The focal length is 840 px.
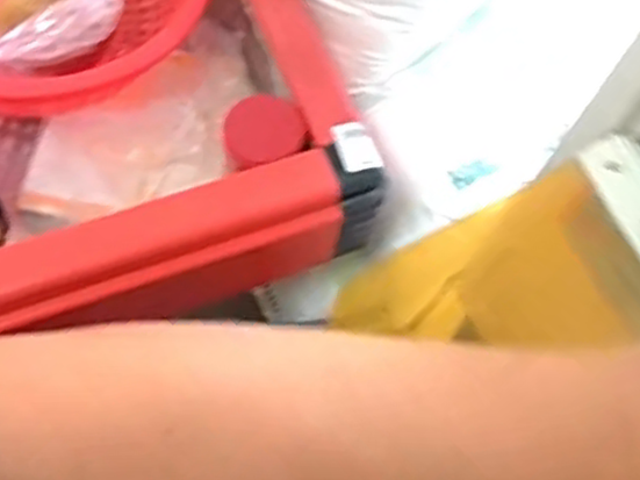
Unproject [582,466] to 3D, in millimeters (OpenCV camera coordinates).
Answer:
(72, 62, 250)

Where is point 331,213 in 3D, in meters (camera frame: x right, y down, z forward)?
(0.008, -0.022, 0.659)

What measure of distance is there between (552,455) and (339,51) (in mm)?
557

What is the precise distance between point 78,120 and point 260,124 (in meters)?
0.189

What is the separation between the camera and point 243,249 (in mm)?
647

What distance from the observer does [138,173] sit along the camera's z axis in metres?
0.743

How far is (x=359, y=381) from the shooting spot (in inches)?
10.21

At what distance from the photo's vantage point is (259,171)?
24.99 inches

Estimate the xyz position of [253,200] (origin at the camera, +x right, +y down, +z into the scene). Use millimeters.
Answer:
(-51, -30, 633)

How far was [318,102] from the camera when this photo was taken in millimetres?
671

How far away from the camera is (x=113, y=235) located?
614mm

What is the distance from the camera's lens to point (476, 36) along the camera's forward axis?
0.811m

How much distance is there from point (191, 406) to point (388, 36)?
0.555m

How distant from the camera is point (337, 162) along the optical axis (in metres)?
0.646

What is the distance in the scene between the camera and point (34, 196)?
722 millimetres
